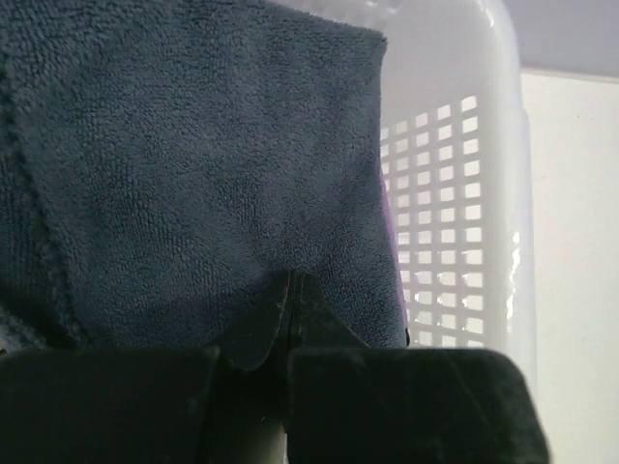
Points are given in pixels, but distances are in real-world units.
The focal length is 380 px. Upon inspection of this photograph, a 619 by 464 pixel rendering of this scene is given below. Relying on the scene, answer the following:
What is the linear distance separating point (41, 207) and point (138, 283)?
34 millimetres

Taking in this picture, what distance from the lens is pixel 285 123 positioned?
5.46 inches

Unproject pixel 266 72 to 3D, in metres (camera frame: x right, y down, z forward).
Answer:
(-0.016, -0.059, 0.135)

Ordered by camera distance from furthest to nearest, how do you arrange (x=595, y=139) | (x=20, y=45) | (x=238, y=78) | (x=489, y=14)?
(x=595, y=139) → (x=489, y=14) → (x=238, y=78) → (x=20, y=45)

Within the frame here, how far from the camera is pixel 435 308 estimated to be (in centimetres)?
18.4

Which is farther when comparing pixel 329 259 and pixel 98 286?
pixel 329 259

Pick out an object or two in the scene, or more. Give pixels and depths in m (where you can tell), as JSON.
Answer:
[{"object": "white mesh basket", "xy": [455, 193]}, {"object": "dark navy-grey towel", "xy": [193, 174], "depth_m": 0.123}]

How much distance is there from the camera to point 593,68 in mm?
337

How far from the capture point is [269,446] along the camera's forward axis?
0.073 meters

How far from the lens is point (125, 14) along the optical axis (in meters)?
0.113

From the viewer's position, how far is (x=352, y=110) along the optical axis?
0.151 m

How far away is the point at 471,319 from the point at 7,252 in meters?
0.172

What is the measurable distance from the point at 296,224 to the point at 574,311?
302 millimetres

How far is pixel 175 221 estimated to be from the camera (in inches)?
4.72

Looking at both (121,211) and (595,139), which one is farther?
(595,139)

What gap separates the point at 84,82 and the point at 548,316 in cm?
34.9

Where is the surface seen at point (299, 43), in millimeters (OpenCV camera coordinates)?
(-5, -72, 140)

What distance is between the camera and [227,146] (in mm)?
128
